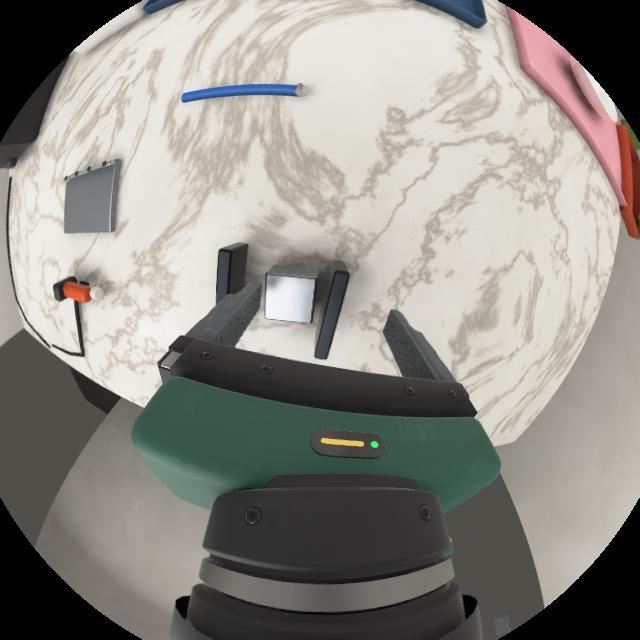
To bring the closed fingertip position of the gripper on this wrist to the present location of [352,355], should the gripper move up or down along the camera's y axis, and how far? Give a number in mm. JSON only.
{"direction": "down", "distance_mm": 57}

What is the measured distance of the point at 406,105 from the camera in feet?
0.481

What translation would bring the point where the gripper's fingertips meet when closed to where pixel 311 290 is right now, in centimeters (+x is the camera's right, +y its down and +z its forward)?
(-1.3, -1.8, 2.1)

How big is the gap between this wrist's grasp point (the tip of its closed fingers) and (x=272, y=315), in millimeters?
62

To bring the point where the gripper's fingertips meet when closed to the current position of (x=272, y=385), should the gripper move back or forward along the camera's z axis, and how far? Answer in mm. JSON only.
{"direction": "back", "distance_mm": 123}

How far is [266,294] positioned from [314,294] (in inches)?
1.83

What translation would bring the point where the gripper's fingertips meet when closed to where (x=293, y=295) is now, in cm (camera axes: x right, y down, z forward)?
(-3.0, -1.4, 2.3)

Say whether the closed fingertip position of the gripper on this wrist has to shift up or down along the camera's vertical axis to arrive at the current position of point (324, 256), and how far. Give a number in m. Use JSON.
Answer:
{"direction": "up", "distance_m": 0.059}

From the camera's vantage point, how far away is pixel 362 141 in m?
0.173

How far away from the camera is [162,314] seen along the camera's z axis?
26.3cm

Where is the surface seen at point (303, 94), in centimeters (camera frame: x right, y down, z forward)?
(-1.7, -23.5, 14.3)

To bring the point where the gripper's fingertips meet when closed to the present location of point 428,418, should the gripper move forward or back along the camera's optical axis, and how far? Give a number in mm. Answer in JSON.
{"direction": "back", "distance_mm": 125}

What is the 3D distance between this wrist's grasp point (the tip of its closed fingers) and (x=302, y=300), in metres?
0.034

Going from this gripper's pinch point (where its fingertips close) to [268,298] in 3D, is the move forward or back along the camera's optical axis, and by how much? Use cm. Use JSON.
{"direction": "forward", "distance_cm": 2.4}

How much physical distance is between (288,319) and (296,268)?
0.054 meters

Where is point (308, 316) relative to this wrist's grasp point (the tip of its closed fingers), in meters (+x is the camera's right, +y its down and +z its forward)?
(-0.016, 0.006, 0.033)

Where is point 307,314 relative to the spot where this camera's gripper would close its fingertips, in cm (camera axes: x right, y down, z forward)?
(-1.7, 0.4, 3.2)

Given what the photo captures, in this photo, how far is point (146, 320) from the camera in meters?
0.268

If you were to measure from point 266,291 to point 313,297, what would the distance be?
4.6cm

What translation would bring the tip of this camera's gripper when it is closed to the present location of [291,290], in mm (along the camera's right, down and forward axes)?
(-31, -18, 21)
